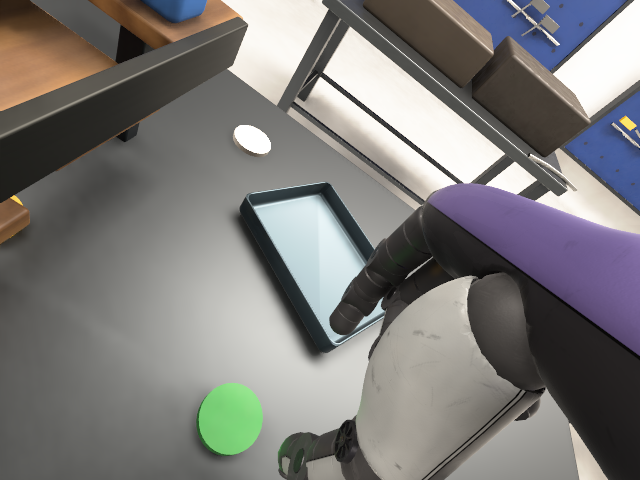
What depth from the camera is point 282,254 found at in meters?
0.479

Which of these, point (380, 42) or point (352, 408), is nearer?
point (352, 408)

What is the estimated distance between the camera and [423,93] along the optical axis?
11.449 feet

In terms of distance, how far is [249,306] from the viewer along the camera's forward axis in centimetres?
41.6

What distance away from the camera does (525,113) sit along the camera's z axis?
61.76 inches

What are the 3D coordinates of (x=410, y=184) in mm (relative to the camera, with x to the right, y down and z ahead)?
(585, -359, 2375)

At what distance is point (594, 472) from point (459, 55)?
2.014 meters

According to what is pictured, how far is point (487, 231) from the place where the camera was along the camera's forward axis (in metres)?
0.140

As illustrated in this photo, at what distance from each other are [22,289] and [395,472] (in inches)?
13.22

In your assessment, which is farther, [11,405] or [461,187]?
[11,405]

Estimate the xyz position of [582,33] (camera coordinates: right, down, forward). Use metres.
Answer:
(1.974, -1.553, 2.763)

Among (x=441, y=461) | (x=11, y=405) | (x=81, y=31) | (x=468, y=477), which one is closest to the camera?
(x=441, y=461)

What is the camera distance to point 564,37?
9.222 feet

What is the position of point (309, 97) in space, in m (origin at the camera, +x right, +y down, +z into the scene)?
(-0.066, -0.901, 2.323)

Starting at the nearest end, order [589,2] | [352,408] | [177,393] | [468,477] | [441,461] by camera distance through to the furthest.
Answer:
[441,461], [177,393], [352,408], [468,477], [589,2]

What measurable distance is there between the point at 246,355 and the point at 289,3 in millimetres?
3342

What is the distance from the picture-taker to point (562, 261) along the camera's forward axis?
0.104m

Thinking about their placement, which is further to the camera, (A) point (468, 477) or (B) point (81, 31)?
(B) point (81, 31)

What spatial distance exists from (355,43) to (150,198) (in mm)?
3373

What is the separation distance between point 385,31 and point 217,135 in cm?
124.6

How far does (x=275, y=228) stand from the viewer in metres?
0.498

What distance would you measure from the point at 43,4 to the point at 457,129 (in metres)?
3.427

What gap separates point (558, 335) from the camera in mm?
95
